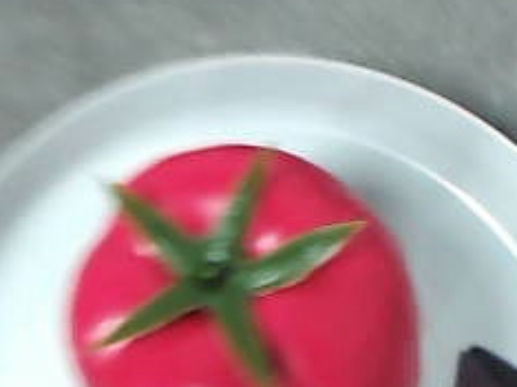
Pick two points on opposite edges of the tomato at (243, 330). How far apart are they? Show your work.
Actual size ≈ 7.1 cm
Opposite edges: (71, 330), (416, 330)
Size in the image = 416 - 71 = 345 px
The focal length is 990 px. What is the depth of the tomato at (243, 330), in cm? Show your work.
Distance from the camera = focal length · actual size / size in the image = 990 · 7.1 / 345 = 20.4 cm
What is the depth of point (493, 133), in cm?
24.3
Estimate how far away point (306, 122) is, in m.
0.27
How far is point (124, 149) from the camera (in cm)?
28.0
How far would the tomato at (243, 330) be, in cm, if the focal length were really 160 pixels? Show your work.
Distance from the camera = focal length · actual size / size in the image = 160 · 7.1 / 345 = 3.3 cm
